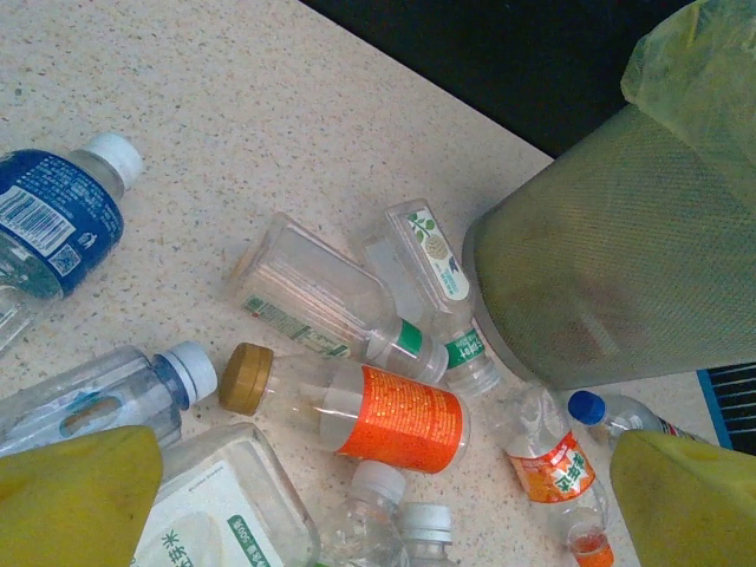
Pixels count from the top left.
Prompt: Figure out whether the blue-labelled white-capped bottle at (x=62, y=221) lies left or right of the hand. Tell me briefly.
Response: Confirmed: left.

Prompt: How far left or right should I steer the arm to line up with the gold cap? Tell me briefly.
Response: Probably 7.4cm left.

Prompt: From fingertips to the orange label at (x=408, y=428), what's the distance? Tell me briefly.
Response: The orange label at (x=408, y=428) is 19.6cm away.

